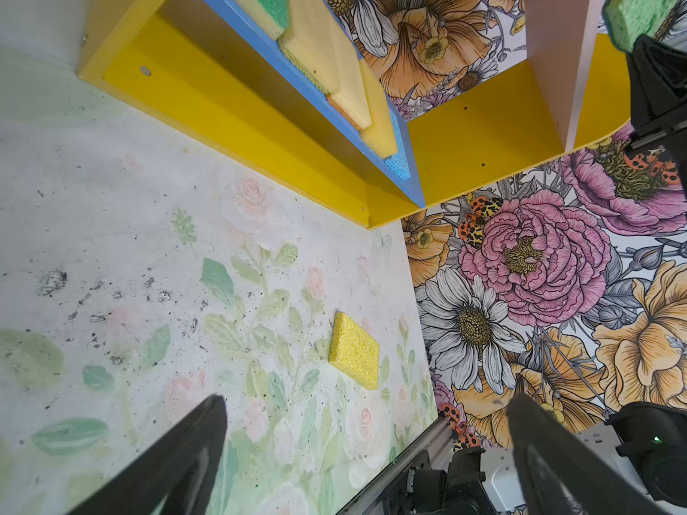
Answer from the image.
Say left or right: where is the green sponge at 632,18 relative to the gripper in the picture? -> right
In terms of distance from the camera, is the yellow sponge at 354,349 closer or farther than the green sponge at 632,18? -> farther
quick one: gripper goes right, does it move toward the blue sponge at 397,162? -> yes
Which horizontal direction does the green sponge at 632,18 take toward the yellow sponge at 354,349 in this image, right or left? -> left
